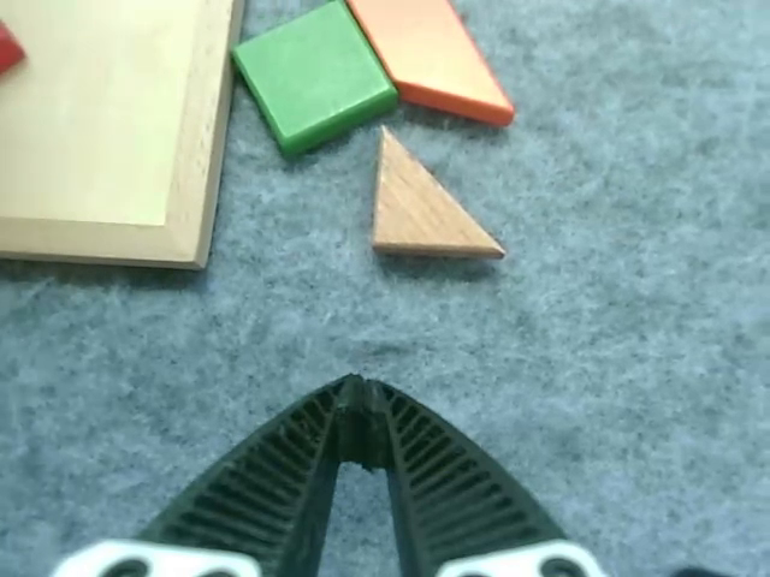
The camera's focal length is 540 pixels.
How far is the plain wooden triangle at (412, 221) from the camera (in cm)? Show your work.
Real span ≈ 2.4 cm
Edges: (380, 252), (445, 190)
Span in the image = √((445 − 380)² + (252 − 190)²) = 90 px
Distance = focal length × real span ÷ span in the image = 540 × 2.4 ÷ 90 = 14.4 cm
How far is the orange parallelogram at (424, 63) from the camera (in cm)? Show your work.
Real span ≈ 2.6 cm
Edges: (394, 82), (470, 36)
Span in the image = √((470 − 394)² + (82 − 36)²) = 89 px
Distance = focal length × real span ÷ span in the image = 540 × 2.6 ÷ 89 = 15.8 cm
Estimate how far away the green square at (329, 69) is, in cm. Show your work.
Real span ≈ 3.5 cm
Edges: (258, 105), (370, 49)
Span in the image = √((370 − 258)² + (105 − 49)²) = 125 px
Distance = focal length × real span ÷ span in the image = 540 × 3.5 ÷ 125 = 15.1 cm
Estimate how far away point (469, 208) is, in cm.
15.4
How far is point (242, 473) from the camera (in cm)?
9.2
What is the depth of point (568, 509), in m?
0.138
